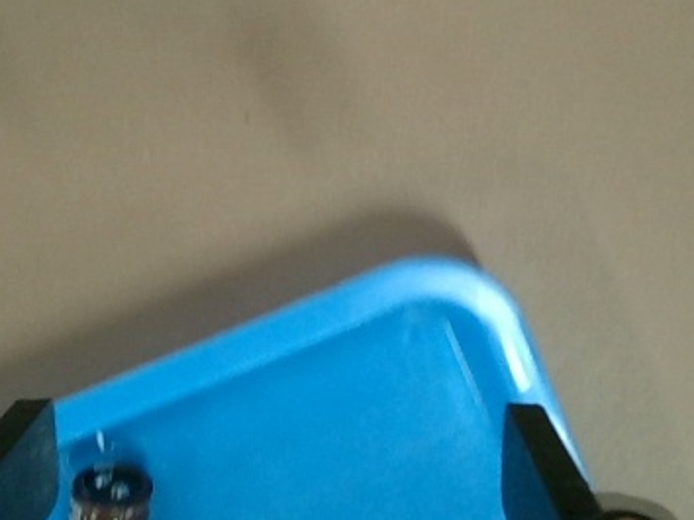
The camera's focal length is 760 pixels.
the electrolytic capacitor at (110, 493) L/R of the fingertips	left
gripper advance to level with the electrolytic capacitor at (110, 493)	10.4 cm
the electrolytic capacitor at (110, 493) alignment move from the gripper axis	6.9 cm to the left, then 6.9 cm down
